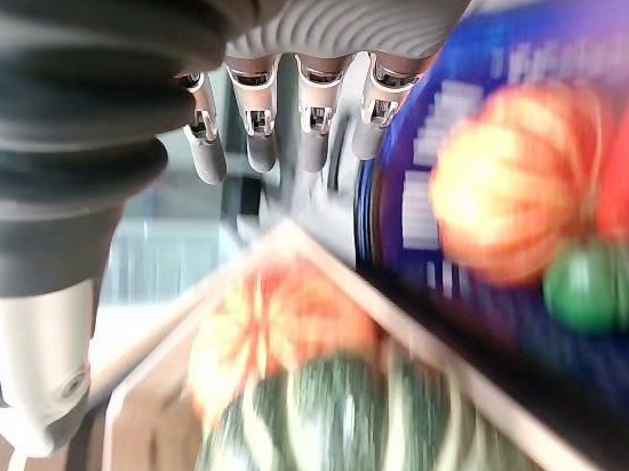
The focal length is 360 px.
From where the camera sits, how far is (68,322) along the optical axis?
62 millimetres

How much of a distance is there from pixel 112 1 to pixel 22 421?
0.248ft

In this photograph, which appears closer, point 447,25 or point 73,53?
point 73,53

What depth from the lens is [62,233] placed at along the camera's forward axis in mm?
52

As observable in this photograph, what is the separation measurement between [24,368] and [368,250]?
18.89 inches

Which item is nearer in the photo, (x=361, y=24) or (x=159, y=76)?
(x=159, y=76)

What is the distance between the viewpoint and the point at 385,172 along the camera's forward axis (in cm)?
51.9

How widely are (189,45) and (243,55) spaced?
0.037 meters

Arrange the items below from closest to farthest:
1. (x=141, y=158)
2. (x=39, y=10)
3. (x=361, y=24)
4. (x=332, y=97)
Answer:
(x=39, y=10) < (x=141, y=158) < (x=361, y=24) < (x=332, y=97)

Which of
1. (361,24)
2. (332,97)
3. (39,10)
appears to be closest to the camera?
(39,10)

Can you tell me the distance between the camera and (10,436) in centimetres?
6.8

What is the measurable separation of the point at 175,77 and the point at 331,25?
3.7 centimetres

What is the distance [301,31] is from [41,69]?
52 millimetres

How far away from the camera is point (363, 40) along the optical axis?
0.088 m

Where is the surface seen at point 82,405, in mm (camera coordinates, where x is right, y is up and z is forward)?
(-54, -39, 79)

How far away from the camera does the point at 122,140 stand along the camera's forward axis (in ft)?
0.168

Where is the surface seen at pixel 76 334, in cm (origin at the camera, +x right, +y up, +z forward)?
(-4.5, -1.9, 6.5)

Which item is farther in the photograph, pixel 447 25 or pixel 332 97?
pixel 332 97

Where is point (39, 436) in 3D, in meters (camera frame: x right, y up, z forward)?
(-0.058, -0.042, 0.070)

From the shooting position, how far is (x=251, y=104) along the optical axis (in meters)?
0.150

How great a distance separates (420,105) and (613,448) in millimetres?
403

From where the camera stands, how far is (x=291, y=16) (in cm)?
7.2

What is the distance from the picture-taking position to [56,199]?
1.86 inches
